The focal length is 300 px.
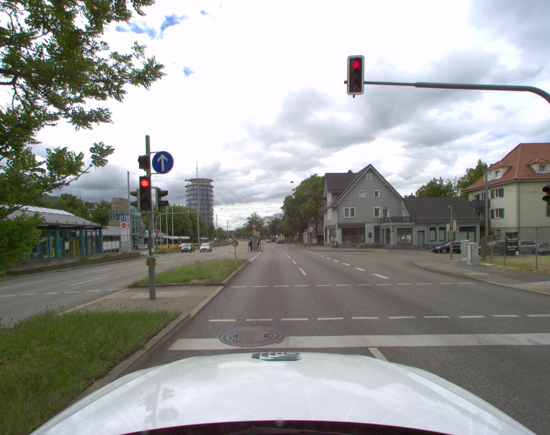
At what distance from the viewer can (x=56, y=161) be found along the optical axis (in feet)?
11.3

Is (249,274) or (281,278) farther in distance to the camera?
(249,274)

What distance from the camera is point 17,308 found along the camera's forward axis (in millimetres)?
7340

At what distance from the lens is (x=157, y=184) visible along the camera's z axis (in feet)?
25.6

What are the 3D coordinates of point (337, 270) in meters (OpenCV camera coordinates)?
(3.04, 2.60, 14.47)

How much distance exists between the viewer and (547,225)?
3992 cm

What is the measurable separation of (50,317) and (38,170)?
2301mm

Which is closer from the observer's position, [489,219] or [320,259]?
[320,259]

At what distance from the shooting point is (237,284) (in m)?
10.2

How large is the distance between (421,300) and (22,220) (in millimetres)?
7911

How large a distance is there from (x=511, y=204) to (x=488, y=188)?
4888mm

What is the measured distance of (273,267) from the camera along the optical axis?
16.1m

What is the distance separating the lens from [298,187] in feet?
211

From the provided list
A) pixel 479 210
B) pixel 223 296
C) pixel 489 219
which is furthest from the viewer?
pixel 479 210

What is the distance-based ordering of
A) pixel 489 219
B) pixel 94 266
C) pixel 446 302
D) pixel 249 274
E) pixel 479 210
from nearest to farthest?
pixel 446 302, pixel 249 274, pixel 94 266, pixel 489 219, pixel 479 210

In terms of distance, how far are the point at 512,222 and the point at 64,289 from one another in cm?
5020

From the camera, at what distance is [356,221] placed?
43.9 metres

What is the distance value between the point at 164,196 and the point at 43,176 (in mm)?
3887

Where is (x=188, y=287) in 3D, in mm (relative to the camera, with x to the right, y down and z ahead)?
(-2791, 2247, 9408)

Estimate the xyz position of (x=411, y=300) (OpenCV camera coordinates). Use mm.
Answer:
(3384, 2040, 7287)

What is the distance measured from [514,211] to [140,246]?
66388mm

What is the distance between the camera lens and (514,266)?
43.2 ft

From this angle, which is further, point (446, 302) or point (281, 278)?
point (281, 278)
